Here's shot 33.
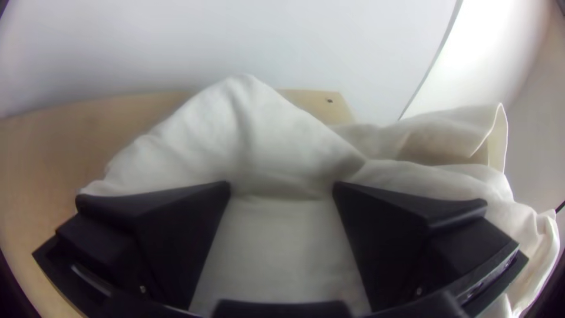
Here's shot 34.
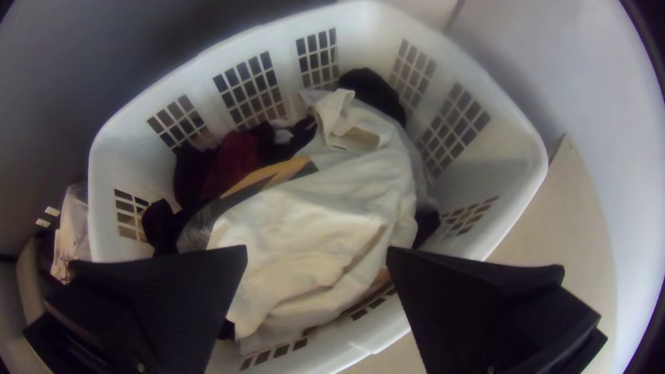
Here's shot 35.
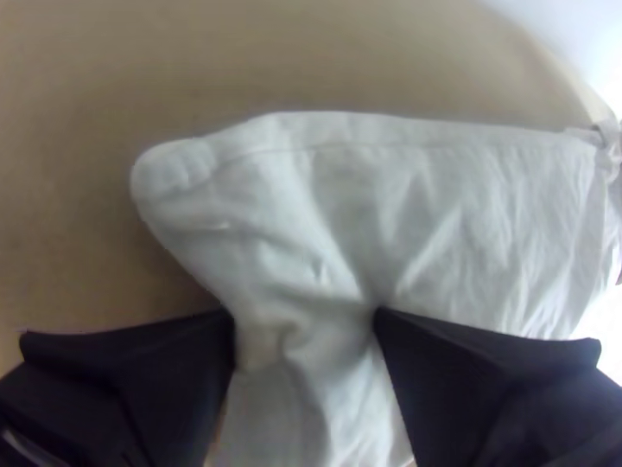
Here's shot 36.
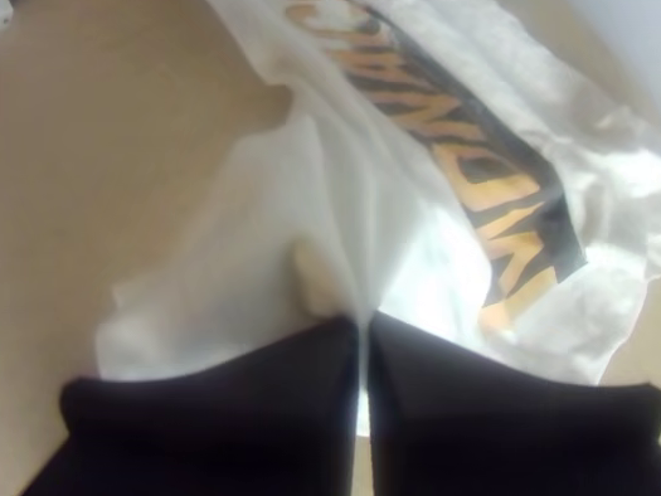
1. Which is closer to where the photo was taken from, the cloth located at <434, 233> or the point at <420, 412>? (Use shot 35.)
It's the point at <420, 412>.
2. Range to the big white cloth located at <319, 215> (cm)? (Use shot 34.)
It's roughly 20.8 cm from the lens.
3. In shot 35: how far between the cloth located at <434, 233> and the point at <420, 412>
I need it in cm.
Best guess: 7.1 cm.
